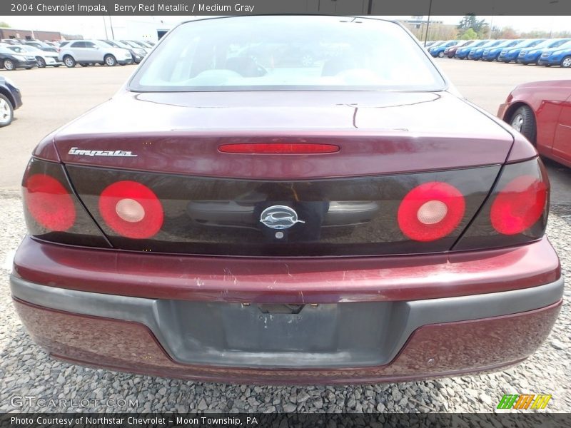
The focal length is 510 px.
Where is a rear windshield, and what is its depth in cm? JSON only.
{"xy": [288, 57], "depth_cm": 260.2}
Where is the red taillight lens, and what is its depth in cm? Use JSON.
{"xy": [278, 148], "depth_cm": 157.4}
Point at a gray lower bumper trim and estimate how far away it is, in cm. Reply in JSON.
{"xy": [288, 332], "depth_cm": 167.3}
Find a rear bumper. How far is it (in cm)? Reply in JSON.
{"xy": [302, 337], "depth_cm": 167.3}
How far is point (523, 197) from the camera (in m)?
1.656
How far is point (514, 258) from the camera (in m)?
1.673
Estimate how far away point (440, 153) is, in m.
1.586
